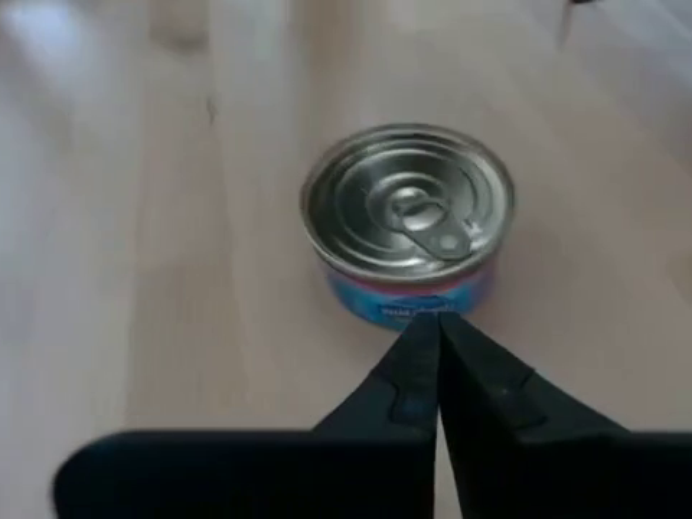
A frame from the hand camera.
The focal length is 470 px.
Estimate depth: pixel column 597, row 157. No need to be exact. Don't use digits. Ten inches.
Give the depth of pixel column 257, row 193 relative to the camera. No need to be exact. Don't use digits. Ten inches.
Camera-to-pixel column 85, row 80 range? No need to be exact. Don't use digits. Fourteen inches.
how far is it pixel column 358, row 240 to pixel column 48, row 131
No need to be exact. Don't use digits. Ten inches.
